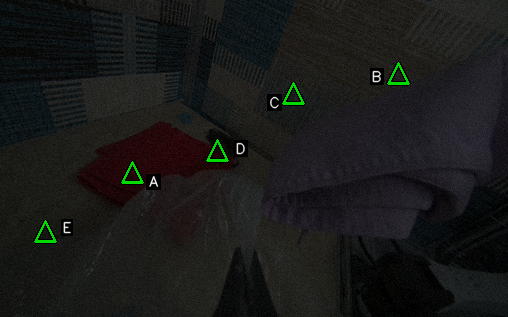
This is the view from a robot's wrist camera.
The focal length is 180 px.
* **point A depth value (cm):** 39.0
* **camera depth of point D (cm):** 54.2
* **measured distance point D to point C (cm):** 30.2
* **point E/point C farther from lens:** point C
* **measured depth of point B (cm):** 44.5
